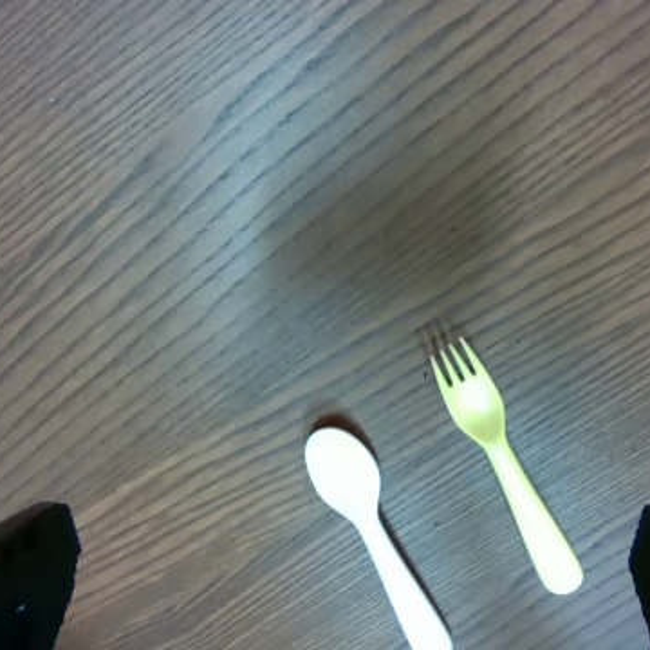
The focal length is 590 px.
Query: Turning the image 90 degrees clockwise, in which half would the yellow fork at (495, 459) land, bottom or top? Return JSON.
Result: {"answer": "bottom"}
Query: Turning the photo upside down by flipping it top to bottom, on which side would the yellow fork at (495, 459) appear, right or left? Return JSON.
Result: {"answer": "right"}
